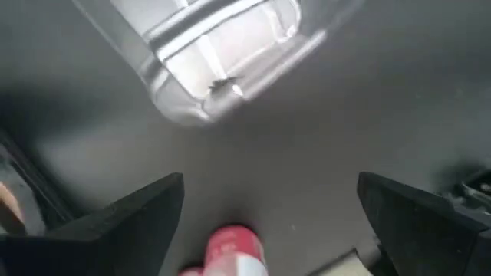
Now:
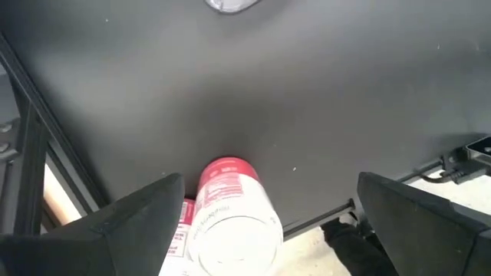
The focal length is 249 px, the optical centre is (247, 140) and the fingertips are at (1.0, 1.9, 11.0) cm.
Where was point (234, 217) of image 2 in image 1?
out of view
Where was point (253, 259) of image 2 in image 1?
out of view
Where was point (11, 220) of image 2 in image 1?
out of view
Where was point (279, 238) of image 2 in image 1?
out of view
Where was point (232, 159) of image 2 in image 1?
[233, 229]
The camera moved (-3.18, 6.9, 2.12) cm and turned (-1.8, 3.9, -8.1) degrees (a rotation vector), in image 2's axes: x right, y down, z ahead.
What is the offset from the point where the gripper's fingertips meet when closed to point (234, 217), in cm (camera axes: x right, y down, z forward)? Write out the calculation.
Same point in image 1: out of view, so can't triangulate
Depth ≈ 16.2 cm
Right of the camera = (x - centre x) × depth / focal length = (234 - 247) × 16.2 / 249 = -0.8 cm
Down from the camera = (y - centre y) × depth / focal length = (217 - 140) × 16.2 / 249 = 5.0 cm
Offset = (right, down, depth) - fingertips = (-0.8, 5.0, 16.2) - (1.0, 1.9, 11.0) = (-1.8, 3.1, 5.2) cm
Between the fingers? no
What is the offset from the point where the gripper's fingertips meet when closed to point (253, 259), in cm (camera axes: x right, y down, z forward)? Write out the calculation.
Same point in image 1: out of view, so can't triangulate
Depth ≈ 17.4 cm
Right of the camera = (x - centre x) × depth / focal length = (253 - 247) × 17.4 / 249 = 0.4 cm
Down from the camera = (y - centre y) × depth / focal length = (259 - 140) × 17.4 / 249 = 8.3 cm
Offset = (right, down, depth) - fingertips = (0.4, 8.3, 17.4) - (1.0, 1.9, 11.0) = (-0.6, 6.4, 6.4) cm
Between the fingers? no
